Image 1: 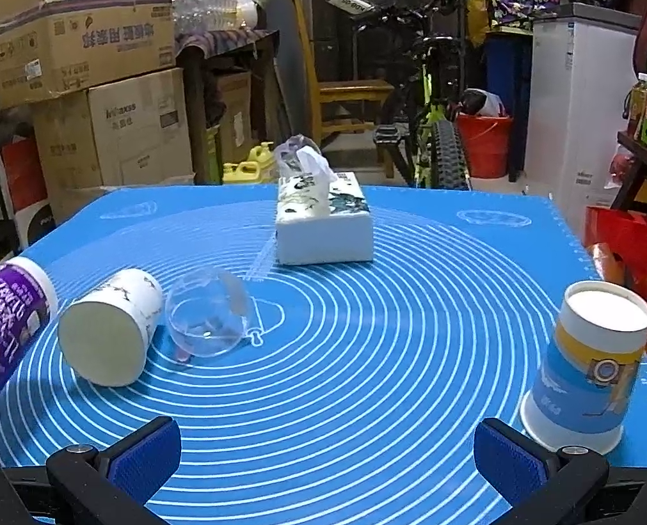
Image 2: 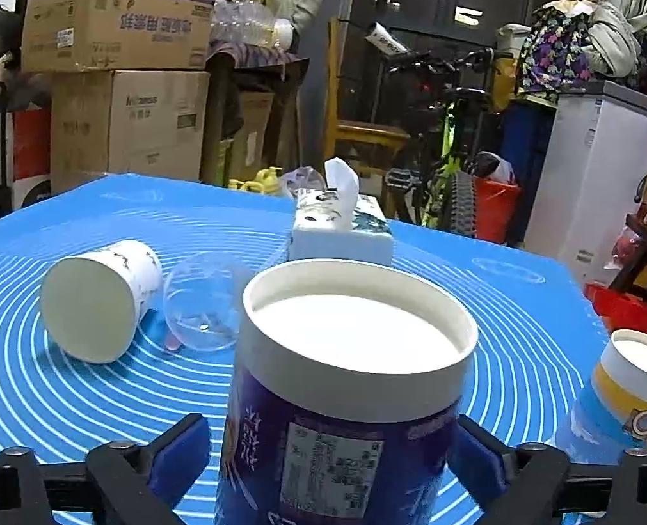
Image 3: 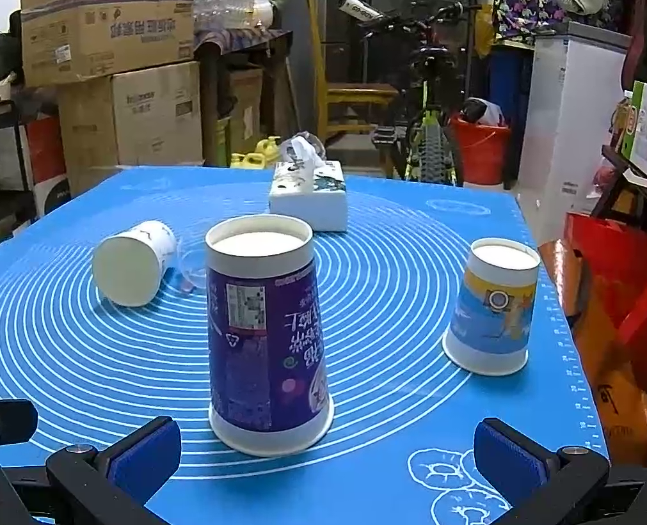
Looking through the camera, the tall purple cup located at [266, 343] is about 239 mm away.
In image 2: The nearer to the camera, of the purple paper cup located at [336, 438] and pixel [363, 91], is the purple paper cup located at [336, 438].
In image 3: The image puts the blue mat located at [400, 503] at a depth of 234 mm.
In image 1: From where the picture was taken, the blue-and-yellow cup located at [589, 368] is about 214 mm away.
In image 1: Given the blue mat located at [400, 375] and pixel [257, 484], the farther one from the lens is the blue mat located at [400, 375].
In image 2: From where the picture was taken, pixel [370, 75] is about 2972 mm away.
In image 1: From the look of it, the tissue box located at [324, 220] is 437 mm from the camera.
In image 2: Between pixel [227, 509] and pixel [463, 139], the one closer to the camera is pixel [227, 509].
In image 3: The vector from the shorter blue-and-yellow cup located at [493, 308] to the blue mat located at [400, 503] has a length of 149 mm.
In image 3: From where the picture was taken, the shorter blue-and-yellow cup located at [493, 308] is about 315 mm away.
